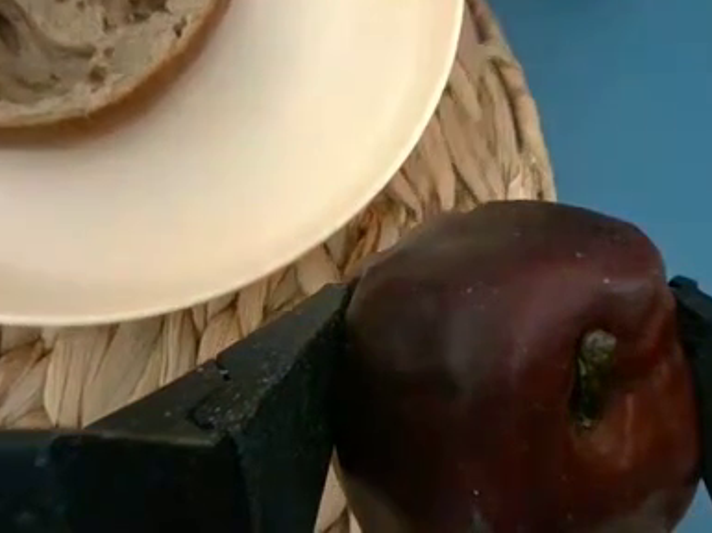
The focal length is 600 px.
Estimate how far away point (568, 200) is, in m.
0.193
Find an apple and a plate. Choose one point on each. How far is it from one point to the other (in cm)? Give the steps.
Apple: pixel (516, 424), depth ~ 7.3 cm
Plate: pixel (104, 228), depth ~ 14.4 cm
Difference in the image plane ~ 9.3 cm
Depth difference = 14.4 - 7.3 = 7.1 cm
Straight-line distance = sqrt(difference in the image plane**2 + depth difference**2) = sqrt(9.3**2 + 7.1**2) = 11.7 cm
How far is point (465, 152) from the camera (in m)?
0.179
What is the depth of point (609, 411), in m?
0.080
